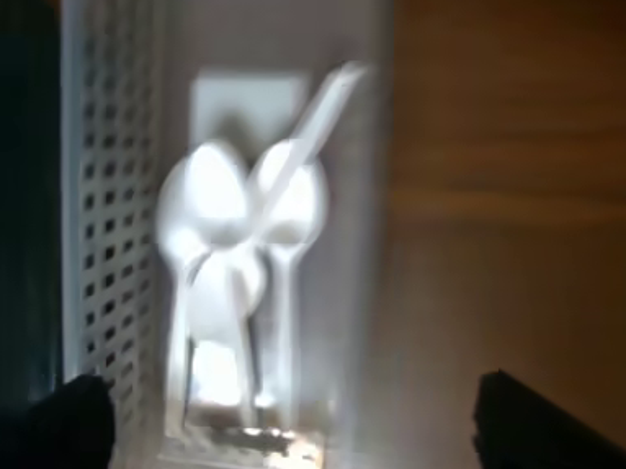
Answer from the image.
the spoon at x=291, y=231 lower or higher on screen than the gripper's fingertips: higher
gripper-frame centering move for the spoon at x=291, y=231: right 0.3 cm and down 5.4 cm
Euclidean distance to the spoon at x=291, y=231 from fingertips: 19.8 cm
